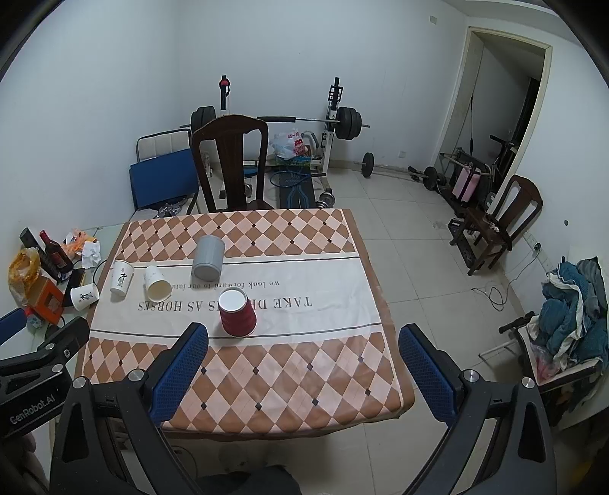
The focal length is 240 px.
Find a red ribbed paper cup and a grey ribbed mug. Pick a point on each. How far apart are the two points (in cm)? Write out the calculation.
Red ribbed paper cup: pixel (238, 315), depth: about 45.9 cm
Grey ribbed mug: pixel (208, 260), depth: about 56.6 cm
Offset across the image: about 15.6 cm
Depth offset = 56.6 - 45.9 = 10.7 cm
Straight-line distance = sqrt(offset across the image^2 + depth offset^2) = sqrt(15.6^2 + 10.7^2) = 18.9 cm
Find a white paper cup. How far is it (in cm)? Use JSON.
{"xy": [157, 288], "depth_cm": 53.0}
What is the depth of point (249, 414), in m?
0.400
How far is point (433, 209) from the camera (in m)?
2.288
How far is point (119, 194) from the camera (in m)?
1.028
